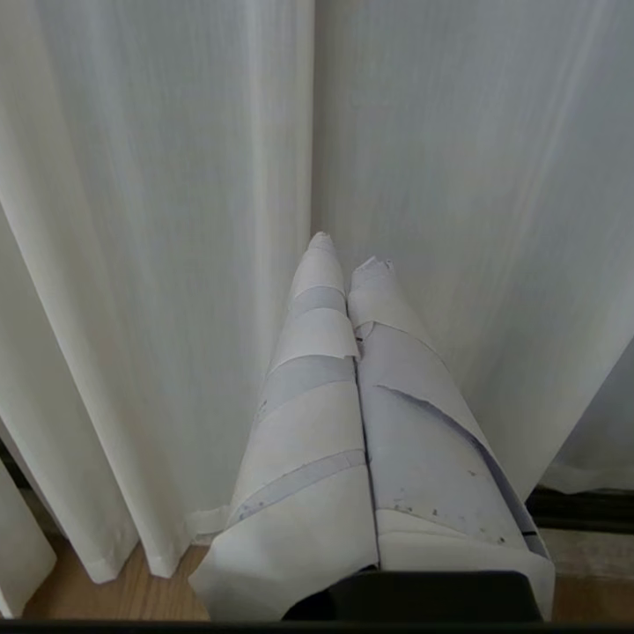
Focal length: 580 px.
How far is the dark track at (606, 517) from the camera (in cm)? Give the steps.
Physical size ≈ 7.3 cm
Edge pixels: (605, 532), (608, 490)
Size in the image = √((608 − 605)² + (532 − 490)²) = 42 px
Distance from the camera = focal length × physical size / size in the image = 580 × 7.3 / 42 = 100.8 cm
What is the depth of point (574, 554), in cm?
94.9
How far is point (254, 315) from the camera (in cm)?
66.0
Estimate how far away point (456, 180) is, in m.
0.53
